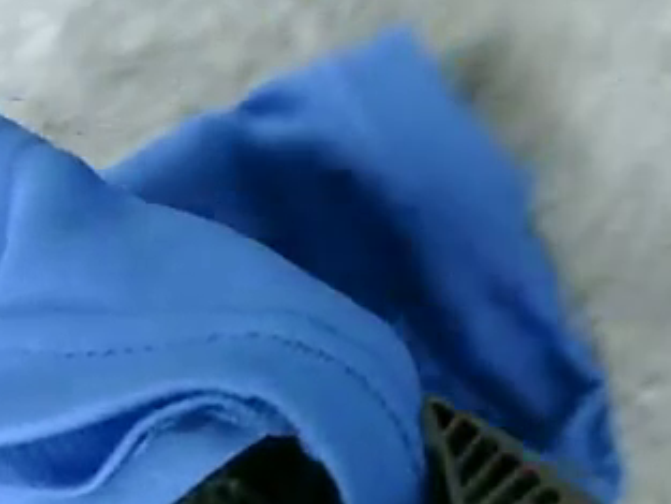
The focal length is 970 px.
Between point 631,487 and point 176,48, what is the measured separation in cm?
15.3

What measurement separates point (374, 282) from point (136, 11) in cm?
9.2

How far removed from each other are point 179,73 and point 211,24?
14 millimetres

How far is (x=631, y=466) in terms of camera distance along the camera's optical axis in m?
0.225

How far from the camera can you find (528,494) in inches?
4.07

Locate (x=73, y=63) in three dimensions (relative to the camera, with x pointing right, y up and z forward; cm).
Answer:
(-6.4, 4.6, 24.9)

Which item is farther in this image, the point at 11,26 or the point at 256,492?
the point at 11,26

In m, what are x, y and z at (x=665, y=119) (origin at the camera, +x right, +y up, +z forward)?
(0.079, 0.032, 0.229)

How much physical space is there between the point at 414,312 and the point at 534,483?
0.364ft

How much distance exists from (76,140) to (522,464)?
0.558 ft

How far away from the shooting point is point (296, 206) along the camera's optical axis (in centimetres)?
21.8

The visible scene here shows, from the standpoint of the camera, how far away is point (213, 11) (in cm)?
24.4

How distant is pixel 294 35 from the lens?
24.1cm

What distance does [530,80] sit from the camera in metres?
0.234

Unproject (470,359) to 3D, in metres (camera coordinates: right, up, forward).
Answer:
(0.030, -0.024, 0.213)

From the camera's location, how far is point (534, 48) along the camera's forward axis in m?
0.233

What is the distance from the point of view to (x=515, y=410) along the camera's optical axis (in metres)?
0.211

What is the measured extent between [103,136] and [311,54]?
0.055 metres

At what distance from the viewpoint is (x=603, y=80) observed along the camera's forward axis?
23.1 centimetres
